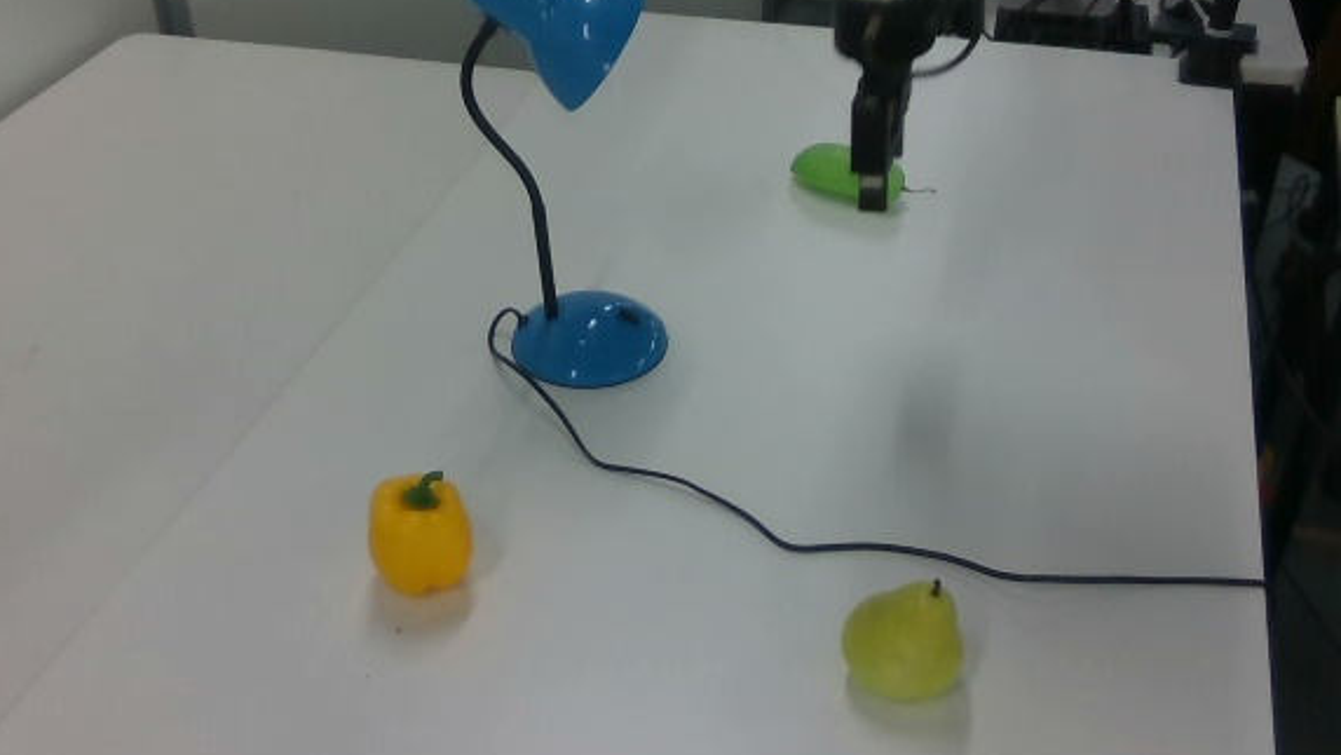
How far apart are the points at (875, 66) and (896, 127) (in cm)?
5.2
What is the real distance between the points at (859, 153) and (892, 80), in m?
0.058
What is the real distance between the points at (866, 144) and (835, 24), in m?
0.091
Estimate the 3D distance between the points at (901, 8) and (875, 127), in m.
0.085
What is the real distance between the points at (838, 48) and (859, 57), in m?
0.022
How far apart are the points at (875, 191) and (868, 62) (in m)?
0.099
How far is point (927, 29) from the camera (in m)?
1.032
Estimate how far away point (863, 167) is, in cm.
105.9
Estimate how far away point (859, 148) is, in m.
1.049
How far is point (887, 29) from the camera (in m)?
1.021
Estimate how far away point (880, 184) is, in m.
1.081
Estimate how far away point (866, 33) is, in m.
1.028
